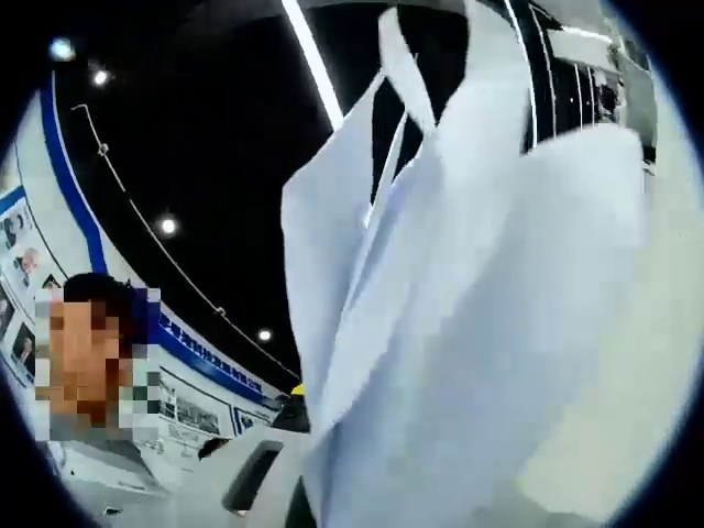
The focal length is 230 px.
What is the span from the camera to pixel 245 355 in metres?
2.537

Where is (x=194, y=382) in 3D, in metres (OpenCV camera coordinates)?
(-1.263, 0.915, 1.362)

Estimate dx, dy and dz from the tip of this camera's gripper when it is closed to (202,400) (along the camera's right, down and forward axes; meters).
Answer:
(-1.173, 0.981, 1.173)

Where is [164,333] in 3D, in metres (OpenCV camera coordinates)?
(-1.514, 0.534, 1.355)

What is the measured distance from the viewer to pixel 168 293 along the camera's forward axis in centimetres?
164.5

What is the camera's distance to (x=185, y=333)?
5.422 ft

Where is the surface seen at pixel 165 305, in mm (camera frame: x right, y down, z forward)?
(-1689, 340, 1573)

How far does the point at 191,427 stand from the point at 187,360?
2.108ft

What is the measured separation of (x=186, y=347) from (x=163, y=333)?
272mm

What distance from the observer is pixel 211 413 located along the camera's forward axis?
50.91 inches

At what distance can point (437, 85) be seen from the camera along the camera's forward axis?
5.752 feet

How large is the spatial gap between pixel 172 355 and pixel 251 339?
1.382m

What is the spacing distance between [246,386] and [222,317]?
2.711 ft

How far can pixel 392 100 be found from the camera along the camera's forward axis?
1.709 m

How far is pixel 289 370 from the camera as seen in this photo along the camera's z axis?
10.947ft

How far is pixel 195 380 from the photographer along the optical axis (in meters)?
1.394

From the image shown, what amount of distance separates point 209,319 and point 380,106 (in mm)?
2721

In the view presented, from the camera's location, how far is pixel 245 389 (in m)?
2.060

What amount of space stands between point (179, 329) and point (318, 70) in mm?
2349
